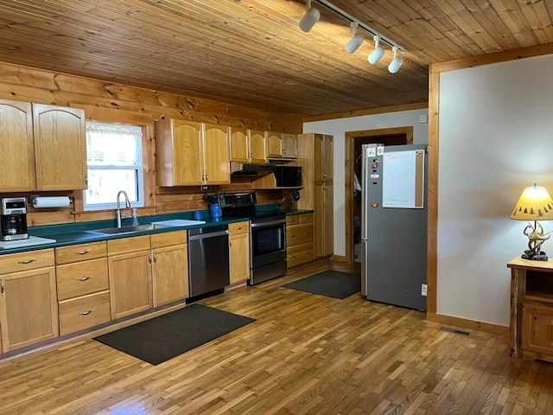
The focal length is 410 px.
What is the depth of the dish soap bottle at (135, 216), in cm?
443.0
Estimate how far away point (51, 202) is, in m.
3.621
